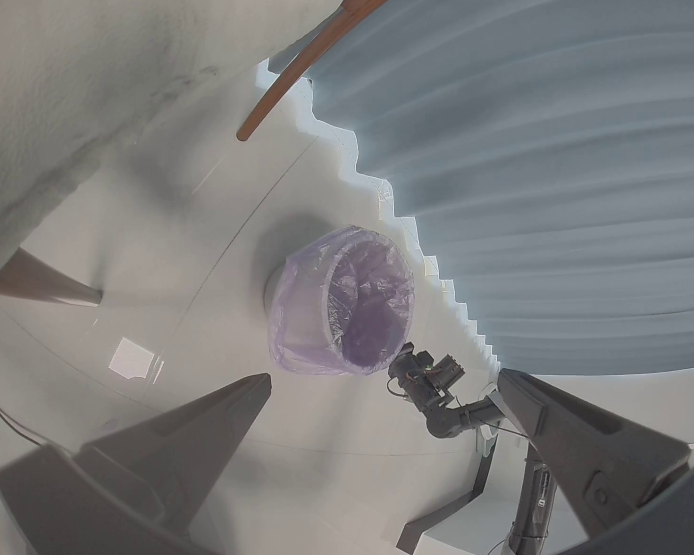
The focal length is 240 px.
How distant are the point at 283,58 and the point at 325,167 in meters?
0.296

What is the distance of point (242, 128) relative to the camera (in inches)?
17.13

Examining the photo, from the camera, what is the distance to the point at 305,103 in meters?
0.576

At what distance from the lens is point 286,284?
0.347 meters

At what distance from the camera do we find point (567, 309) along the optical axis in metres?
0.823

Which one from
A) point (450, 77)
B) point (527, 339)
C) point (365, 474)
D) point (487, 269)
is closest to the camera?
point (450, 77)

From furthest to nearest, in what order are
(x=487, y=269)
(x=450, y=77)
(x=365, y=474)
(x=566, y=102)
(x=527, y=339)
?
(x=527, y=339) > (x=487, y=269) > (x=365, y=474) > (x=450, y=77) > (x=566, y=102)

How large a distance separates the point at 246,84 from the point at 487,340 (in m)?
1.737

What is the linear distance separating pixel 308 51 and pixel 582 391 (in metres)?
2.464

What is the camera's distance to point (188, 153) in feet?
1.302

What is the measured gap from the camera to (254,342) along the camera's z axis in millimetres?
490

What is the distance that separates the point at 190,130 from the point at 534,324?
1525 millimetres

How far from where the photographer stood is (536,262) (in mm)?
701

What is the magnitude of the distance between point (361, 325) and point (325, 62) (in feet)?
2.082

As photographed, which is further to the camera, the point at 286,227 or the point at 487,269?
the point at 487,269

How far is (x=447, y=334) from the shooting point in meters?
1.099

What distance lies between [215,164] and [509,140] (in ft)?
2.219

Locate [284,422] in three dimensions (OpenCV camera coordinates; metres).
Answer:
(-0.149, 0.329, 0.513)

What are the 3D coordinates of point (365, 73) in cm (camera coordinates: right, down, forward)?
(2.6, -42.7, 40.9)

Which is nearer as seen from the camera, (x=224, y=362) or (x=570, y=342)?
(x=224, y=362)

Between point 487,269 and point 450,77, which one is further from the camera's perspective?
point 487,269

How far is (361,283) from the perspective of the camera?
48.6 cm

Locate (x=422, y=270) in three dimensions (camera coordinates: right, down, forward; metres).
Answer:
(0.299, -0.026, 0.946)
